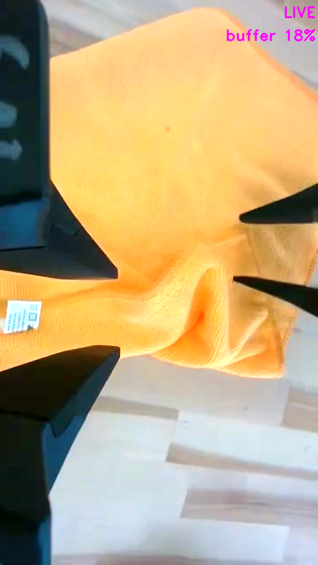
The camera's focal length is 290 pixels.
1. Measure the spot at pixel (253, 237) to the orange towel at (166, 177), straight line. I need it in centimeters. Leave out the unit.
9
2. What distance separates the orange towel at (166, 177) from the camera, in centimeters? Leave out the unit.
22
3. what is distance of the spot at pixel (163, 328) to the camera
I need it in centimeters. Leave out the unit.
19
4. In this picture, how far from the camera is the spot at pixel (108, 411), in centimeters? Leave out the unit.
22
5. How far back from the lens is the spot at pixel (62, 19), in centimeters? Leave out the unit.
20
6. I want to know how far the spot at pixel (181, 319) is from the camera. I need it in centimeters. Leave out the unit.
19
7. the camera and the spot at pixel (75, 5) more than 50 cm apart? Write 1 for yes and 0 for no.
0
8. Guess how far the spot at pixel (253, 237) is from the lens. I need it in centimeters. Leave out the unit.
24
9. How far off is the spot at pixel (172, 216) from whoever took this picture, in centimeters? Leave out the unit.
23
